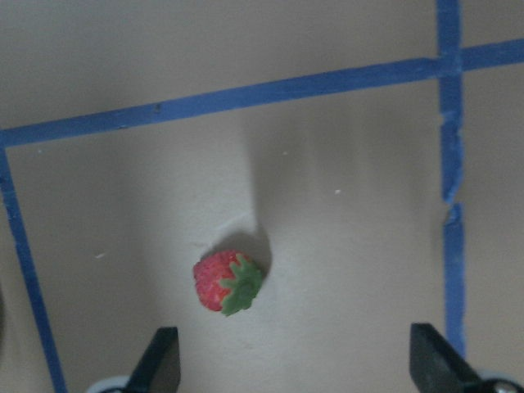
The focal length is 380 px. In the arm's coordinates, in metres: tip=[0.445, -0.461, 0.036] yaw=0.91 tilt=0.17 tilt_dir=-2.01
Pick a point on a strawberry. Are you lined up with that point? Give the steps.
Strawberry: pixel (228, 278)
Where the gripper would land: (300, 296)
Error right in the picture: about -0.031 m
Error up in the picture: about 0.017 m
Picture right, in the arm's axes = (cos(yaw), sin(yaw)) = (cos(0.91), sin(0.91)) = (0.614, 0.790)
Picture up, in the arm's axes = (-sin(yaw), cos(yaw)) = (-0.790, 0.614)
Move = error right * picture right + error up * picture up = -0.031 * (0.614, 0.790) + 0.017 * (-0.790, 0.614) = (-0.032, -0.014) m
Goal = tip + move = (0.445, -0.461) + (-0.032, -0.014) = (0.413, -0.475) m
Length of the move = sqrt((-0.032)^2 + (-0.014)^2) = 0.035 m
Lined up (within 0.02 m)? 0.035 >= 0.02, so no
